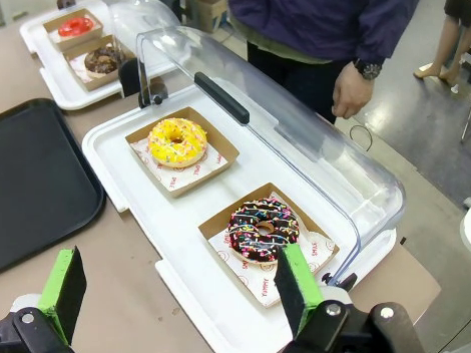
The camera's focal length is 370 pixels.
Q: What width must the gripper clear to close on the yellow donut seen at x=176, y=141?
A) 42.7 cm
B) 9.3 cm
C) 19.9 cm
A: B) 9.3 cm
